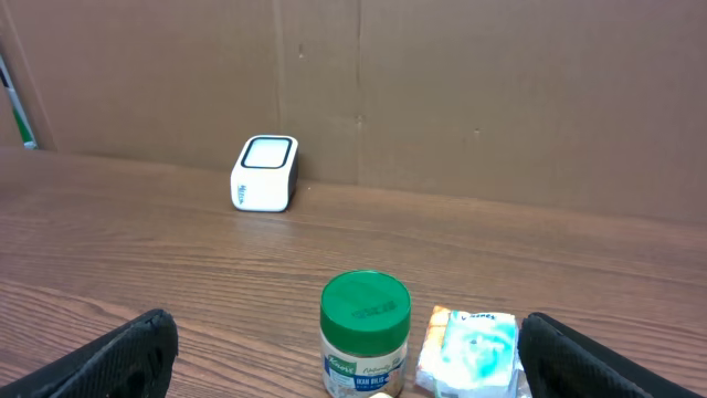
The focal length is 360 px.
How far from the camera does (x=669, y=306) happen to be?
1.208 ft

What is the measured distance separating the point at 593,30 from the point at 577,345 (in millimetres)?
543

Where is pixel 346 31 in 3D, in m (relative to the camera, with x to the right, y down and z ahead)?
(-0.006, -0.259, 0.557)

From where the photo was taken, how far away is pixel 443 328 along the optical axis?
0.305 meters

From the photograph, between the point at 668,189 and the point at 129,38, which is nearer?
the point at 668,189

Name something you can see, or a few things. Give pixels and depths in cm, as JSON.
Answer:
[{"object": "cardboard wall", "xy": [464, 90], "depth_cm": 54.2}, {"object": "jar", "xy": [365, 331], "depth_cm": 23.5}, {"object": "white-and-teal packet", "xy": [473, 353], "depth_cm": 25.0}, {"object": "white barcode scanner", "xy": [265, 175], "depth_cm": 53.8}]

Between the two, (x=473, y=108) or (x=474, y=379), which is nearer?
(x=474, y=379)

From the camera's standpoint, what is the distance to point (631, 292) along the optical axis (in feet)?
1.278

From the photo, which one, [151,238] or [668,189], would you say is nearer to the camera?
[151,238]

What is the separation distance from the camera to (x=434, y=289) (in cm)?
39.3

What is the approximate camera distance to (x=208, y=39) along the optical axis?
0.628 meters

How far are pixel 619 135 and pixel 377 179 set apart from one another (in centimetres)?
36.7

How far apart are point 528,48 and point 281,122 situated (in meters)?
0.412

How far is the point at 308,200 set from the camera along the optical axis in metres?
0.595

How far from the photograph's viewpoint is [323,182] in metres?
0.665

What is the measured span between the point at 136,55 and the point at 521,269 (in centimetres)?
76.1

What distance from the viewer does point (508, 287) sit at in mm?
396

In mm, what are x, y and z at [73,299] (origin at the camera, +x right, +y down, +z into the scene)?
(-292, 107, 373)
